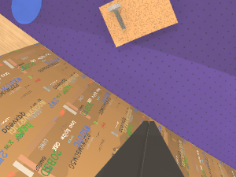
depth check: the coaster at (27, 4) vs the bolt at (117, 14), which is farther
The coaster.
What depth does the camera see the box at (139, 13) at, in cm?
34.4 centimeters.
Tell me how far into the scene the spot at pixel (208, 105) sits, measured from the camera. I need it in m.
0.404 meters.
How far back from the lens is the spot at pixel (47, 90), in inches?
34.2 inches.
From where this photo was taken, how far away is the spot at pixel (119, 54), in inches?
16.0 inches.
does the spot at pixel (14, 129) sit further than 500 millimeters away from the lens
Yep.
